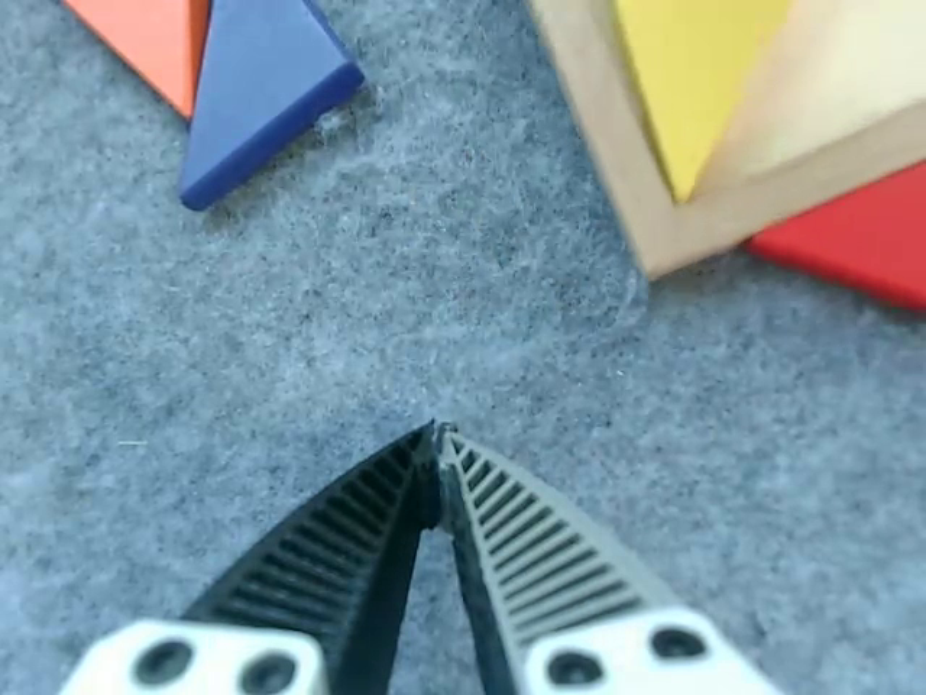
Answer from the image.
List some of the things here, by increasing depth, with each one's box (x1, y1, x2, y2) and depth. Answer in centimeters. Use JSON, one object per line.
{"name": "red block", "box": [748, 162, 926, 311], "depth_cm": 11.2}
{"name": "yellow triangle block", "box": [613, 0, 791, 201], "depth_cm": 11.8}
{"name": "wooden tray", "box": [530, 0, 926, 278], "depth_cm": 12.0}
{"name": "blue triangle block", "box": [179, 0, 363, 210], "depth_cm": 13.5}
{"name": "orange block", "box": [65, 0, 210, 119], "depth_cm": 13.8}

